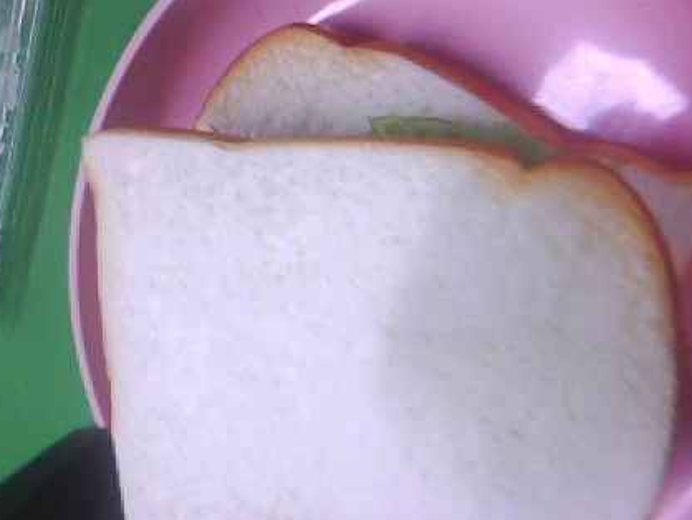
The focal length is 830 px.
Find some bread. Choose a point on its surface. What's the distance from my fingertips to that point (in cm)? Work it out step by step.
Where the fingertips would meet: pixel (400, 473), depth ≈ 12.0 cm
Bread: pixel (393, 371), depth ≈ 17.5 cm
Ahead = object depth − fingertip depth = 17.5 − 12.0 = 5.5 cm
Right of the fingertips ≈ -0.1 cm
Down from the fingertips ≈ -0.7 cm
Distance = √(ahead² + right² + down²) = √(5.5² + (-0.1)² + (-0.7)²) = 5.5 cm
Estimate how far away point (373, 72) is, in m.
0.20
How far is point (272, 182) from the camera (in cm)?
17.8
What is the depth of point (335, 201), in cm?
17.4
